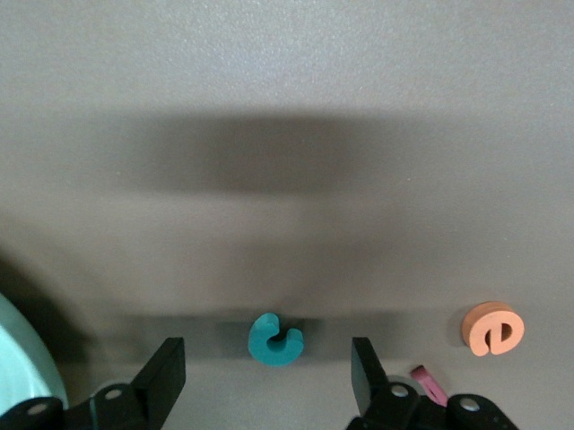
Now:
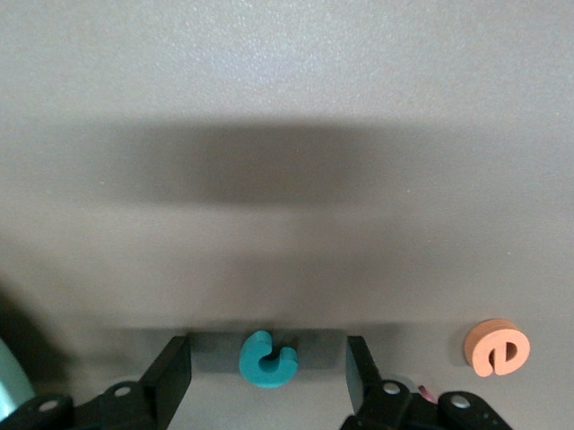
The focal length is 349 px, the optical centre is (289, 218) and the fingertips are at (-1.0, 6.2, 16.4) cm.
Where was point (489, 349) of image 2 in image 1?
[485, 330]
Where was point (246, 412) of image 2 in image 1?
[254, 390]
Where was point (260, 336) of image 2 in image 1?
[268, 318]
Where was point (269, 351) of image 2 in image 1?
[276, 331]
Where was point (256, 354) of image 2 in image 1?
[264, 335]
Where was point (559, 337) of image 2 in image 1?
[552, 318]
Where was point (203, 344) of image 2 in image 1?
[213, 325]
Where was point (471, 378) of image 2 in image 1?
[468, 357]
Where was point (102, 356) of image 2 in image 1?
[119, 337]
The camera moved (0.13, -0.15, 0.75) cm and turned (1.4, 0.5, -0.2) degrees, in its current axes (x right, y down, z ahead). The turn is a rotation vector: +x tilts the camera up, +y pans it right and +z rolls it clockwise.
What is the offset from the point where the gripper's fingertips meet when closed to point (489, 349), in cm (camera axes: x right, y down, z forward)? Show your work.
Match in image 1: (485, 330)
Lens distortion: small
With the camera's turn undone = (485, 330) rotated by (-1.4, -0.5, 0.2) degrees = (482, 340)
Shift in y = 340 − 349 = -9 px, too small to triangulate
Estimated depth ≈ 14.9 cm
Right of the camera = (x − centre x) × depth ÷ focal length = (489 − 289) × 14.9 ÷ 349 = 8.5 cm
Down from the camera = (y − centre y) × depth ÷ focal length = (349 − 218) × 14.9 ÷ 349 = 5.6 cm
From the fingertips = (right, down, depth) − fingertips = (8.5, 5.6, 14.9) − (-1.0, 6.2, 16.4) = (9.5, -0.6, -1.5) cm
Would closing now pinch that exact spot? no
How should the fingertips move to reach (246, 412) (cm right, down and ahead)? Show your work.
Match in image 1: (254, 390)
Lens distortion: small
With the camera's turn undone = (254, 390) rotated by (-1.4, -0.5, 0.2) degrees = (250, 401)
Shift in y = 401 − 412 = -11 px
Pixels from centre = 401 − 218 = 183 px
Depth = (focal length × move down − pixels from centre × move ahead) ÷ shift = (349 × (-0.15) − 183 × 0.75) ÷ (-11) = (-52.35 − 137.25) ÷ (-11) = -189.6 ÷ (-11) = 17.2 cm
Right of the camera ≈ -2.2 cm
Down from the camera ≈ 9.7 cm
From the fingertips = (right, down, depth) − fingertips = (-2.2, 9.7, 17.2) − (-1.0, 6.2, 16.4) = (-1.2, 3.5, 0.8) cm
Would closing now pinch that exact spot? no
